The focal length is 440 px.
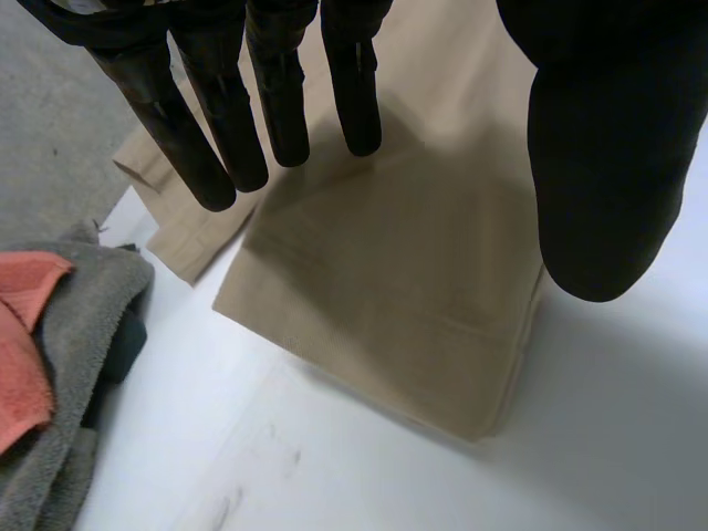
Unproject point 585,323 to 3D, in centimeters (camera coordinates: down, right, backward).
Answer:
(2.0, 8.3, -15.5)

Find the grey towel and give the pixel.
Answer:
(66,366)

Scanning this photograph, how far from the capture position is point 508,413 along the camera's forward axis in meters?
0.15

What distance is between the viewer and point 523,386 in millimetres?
155

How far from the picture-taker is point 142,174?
44.8 cm

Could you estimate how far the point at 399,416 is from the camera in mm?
172

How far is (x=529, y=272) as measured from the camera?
159 millimetres

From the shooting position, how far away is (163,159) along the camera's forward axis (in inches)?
17.48

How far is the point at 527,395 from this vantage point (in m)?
0.15

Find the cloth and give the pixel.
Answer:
(398,288)

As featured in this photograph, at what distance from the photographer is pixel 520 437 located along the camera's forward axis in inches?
5.79
